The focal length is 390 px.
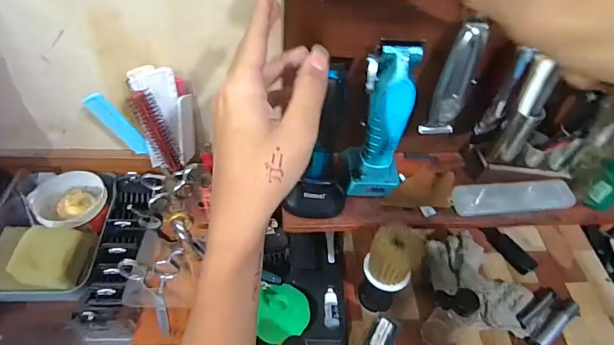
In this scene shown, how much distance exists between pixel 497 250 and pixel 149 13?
0.57m

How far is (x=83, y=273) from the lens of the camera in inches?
18.48

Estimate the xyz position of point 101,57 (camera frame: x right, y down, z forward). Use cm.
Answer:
(-22.5, -12.6, 42.7)

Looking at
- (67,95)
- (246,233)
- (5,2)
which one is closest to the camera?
(246,233)

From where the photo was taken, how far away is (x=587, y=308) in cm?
55.1

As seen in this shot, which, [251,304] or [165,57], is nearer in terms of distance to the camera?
[251,304]

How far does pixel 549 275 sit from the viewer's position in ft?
1.88

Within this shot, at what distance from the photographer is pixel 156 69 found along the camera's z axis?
0.42 meters

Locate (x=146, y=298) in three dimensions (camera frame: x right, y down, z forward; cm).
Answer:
(-16.2, 12.6, 39.2)

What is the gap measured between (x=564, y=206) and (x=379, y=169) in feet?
0.80

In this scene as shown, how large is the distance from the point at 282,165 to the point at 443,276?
1.250ft

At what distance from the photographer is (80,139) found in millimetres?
510

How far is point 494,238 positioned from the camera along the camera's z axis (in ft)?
1.96

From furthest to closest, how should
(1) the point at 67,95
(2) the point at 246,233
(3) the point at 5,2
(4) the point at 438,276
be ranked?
(4) the point at 438,276, (1) the point at 67,95, (3) the point at 5,2, (2) the point at 246,233

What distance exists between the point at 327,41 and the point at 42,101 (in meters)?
0.34

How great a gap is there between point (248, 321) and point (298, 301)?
0.23 metres

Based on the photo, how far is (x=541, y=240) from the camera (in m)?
0.62

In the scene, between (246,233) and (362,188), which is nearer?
(246,233)

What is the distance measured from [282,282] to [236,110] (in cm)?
32.6

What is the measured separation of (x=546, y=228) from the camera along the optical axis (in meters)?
0.64

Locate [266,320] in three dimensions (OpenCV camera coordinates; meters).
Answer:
(-0.051, 0.185, 0.487)

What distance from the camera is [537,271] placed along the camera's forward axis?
57.3 centimetres
